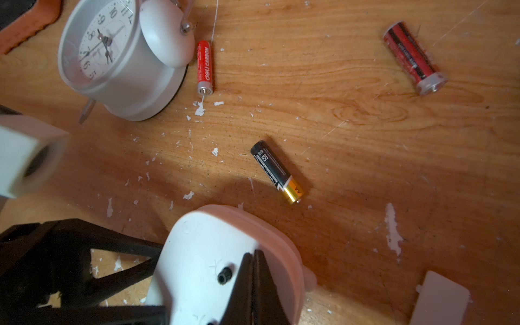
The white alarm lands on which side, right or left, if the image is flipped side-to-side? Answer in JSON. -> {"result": "right"}
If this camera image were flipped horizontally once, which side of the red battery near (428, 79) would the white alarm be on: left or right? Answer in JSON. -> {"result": "right"}
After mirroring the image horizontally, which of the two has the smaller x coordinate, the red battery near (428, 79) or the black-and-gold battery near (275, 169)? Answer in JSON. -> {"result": "the red battery"}
